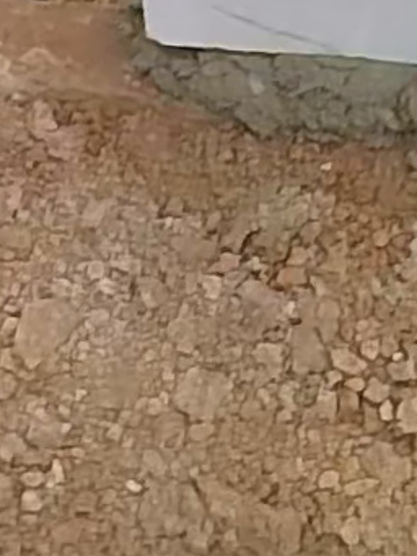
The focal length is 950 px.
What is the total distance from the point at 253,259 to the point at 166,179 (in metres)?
0.112

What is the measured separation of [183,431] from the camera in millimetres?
776

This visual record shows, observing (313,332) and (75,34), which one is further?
(75,34)

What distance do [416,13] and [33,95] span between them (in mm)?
346

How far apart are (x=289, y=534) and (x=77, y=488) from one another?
0.172 meters

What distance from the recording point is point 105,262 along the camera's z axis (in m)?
0.821

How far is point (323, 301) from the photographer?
80.3 cm

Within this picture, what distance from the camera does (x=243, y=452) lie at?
76.5 centimetres

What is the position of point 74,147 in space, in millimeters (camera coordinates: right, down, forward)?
(-121, -118, 860)

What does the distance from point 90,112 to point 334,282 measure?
270 mm

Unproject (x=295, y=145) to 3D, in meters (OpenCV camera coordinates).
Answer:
(0.077, -0.117, 0.837)

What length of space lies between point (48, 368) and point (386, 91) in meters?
0.366

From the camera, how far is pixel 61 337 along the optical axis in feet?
2.610

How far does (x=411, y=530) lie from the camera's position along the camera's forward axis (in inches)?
28.33

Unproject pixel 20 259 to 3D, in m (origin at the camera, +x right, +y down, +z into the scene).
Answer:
(-0.165, -0.016, 0.836)

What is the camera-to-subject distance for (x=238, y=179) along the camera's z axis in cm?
84.2

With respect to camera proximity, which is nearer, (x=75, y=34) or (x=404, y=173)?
(x=404, y=173)

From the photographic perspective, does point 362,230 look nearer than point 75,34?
Yes

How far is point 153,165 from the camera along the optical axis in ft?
2.817

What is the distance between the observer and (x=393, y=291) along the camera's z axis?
0.798m

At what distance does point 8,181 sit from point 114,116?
0.112 m
